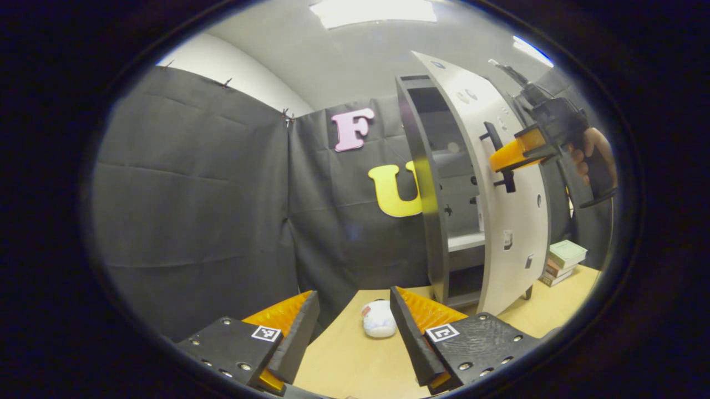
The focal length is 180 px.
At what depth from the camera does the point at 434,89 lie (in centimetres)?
48.4

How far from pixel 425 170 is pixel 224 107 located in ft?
3.576

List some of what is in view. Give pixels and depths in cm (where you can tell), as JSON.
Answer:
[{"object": "cabinet", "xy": [438, 221], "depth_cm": 42.2}, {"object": "table", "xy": [355, 360]}]

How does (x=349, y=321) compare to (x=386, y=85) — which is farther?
(x=386, y=85)

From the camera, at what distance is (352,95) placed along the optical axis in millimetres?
2361

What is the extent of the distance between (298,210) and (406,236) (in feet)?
2.145

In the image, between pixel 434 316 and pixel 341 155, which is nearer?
pixel 434 316

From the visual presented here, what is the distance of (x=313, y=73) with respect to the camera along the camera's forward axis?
1.813 metres

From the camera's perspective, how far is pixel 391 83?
2.041 meters

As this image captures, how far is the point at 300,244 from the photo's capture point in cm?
102.4

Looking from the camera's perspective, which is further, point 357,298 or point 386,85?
point 386,85

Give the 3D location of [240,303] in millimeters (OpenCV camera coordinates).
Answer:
(-524, 533, 562)

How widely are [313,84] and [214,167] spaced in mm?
2298

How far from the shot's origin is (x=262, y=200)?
892 millimetres

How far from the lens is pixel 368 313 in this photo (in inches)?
20.16

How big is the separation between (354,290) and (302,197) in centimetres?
73.3

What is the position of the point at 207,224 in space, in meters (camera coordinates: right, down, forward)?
(-0.621, 0.108, 0.555)

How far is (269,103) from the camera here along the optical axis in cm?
156.4
